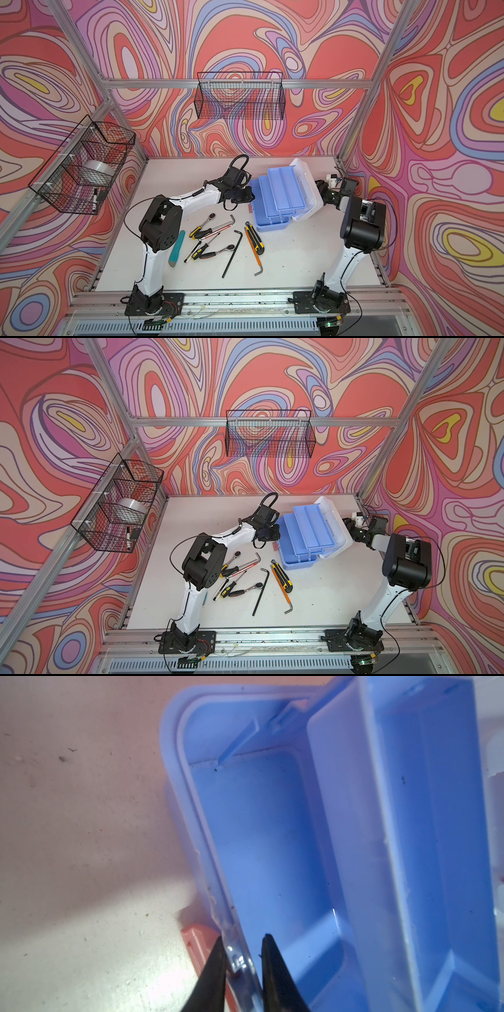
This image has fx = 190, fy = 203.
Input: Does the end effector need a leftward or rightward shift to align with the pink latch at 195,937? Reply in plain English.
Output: To bring the tool in line with the pink latch at 195,937, nudge it left.
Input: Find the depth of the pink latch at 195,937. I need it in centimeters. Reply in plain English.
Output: The distance between the lens and the pink latch at 195,937 is 13.1cm.
